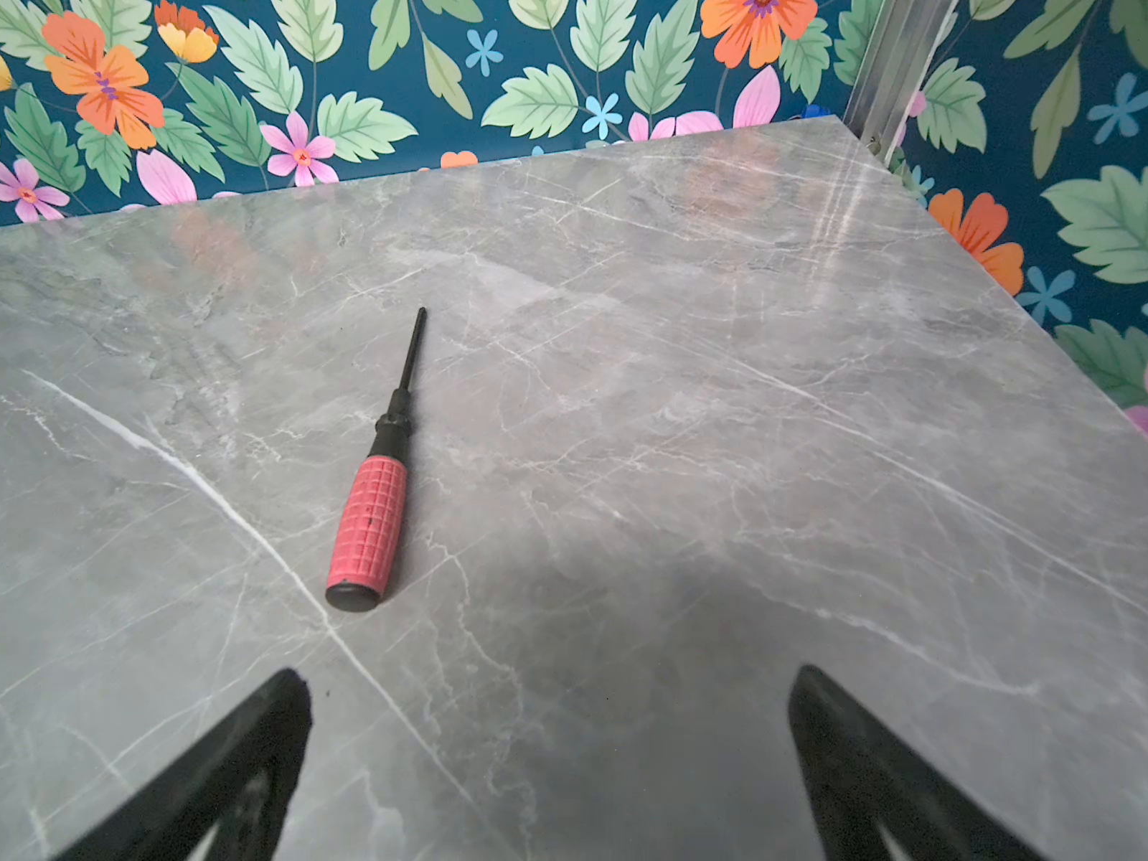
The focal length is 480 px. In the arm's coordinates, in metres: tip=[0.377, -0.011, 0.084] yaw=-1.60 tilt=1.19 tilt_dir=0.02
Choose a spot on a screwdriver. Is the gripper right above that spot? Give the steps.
Screwdriver: at (370, 521)
Where the gripper would land: (560, 754)
Error right in the image: about -0.066 m
Error up in the image: about 0.065 m
Image right, in the arm's axes = (cos(yaw), sin(yaw)) = (cos(-1.60), sin(-1.60)) = (-0.029, -1.000)
Image up, in the arm's axes = (-sin(yaw), cos(yaw)) = (1.000, -0.029)
Move = error right * image right + error up * image up = -0.066 * (-0.029, -1.000) + 0.065 * (1.000, -0.029) = (0.067, 0.064) m
Goal = tip + move = (0.377, -0.011) + (0.067, 0.064) = (0.444, 0.053) m
Length of the move = sqrt(0.067^2 + 0.064^2) = 0.093 m
Lined up (within 0.02 m)? 0.093 >= 0.02, so no
